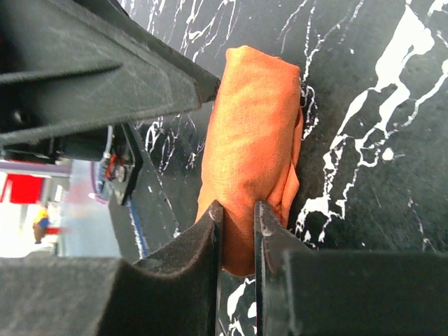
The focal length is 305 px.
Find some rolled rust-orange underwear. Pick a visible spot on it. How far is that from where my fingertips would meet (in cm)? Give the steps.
Where the fingertips would meet: pixel (240, 207), depth ≈ 14.9 cm
Rolled rust-orange underwear: pixel (253, 132), depth ≈ 13.5 cm
Forward = object depth − fingertip depth = 13.5 − 14.9 = -1.4 cm
Right of the fingertips ≈ 0.6 cm
Down from the fingertips ≈ -3.5 cm
Straight-line distance = √(forward² + right² + down²) = √((-1.4)² + 0.6² + (-3.5)²) = 3.8 cm
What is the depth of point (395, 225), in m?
0.11
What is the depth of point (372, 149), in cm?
12.4
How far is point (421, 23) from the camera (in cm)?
11.4
